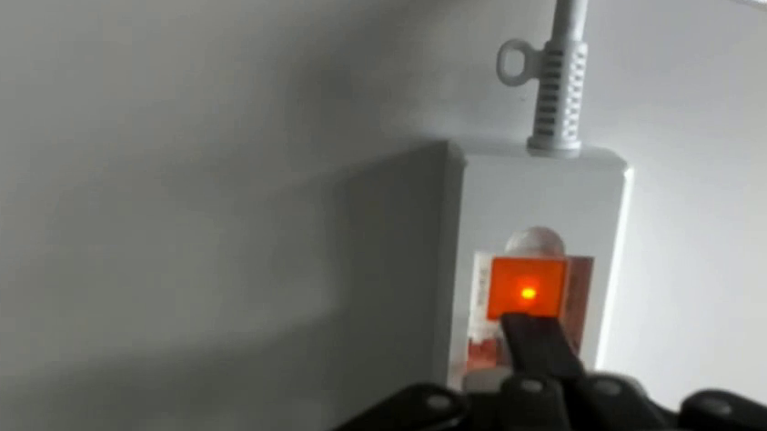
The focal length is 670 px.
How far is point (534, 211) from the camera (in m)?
0.184
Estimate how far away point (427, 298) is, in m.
0.234
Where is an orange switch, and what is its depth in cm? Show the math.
Location: (528, 279)
Opposite edges: (489, 288), (563, 289)
Apparent size = √((563 − 489)² + (289 − 288)²) = 74 px
Real size ≈ 2.1 cm
Distance = focal length × real size / apparent size = 670 × 2.1 / 74 = 19.0 cm
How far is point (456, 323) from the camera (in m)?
0.196
